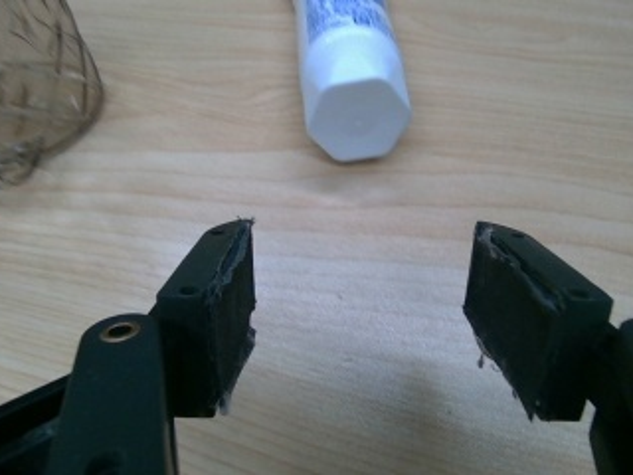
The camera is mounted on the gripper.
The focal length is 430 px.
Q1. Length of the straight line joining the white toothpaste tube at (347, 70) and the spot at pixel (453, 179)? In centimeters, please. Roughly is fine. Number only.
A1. 6

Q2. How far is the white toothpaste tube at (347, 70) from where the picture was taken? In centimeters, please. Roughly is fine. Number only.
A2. 14

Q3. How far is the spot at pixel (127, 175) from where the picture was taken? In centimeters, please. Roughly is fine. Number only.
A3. 17

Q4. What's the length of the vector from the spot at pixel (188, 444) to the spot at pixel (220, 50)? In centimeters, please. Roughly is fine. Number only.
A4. 18

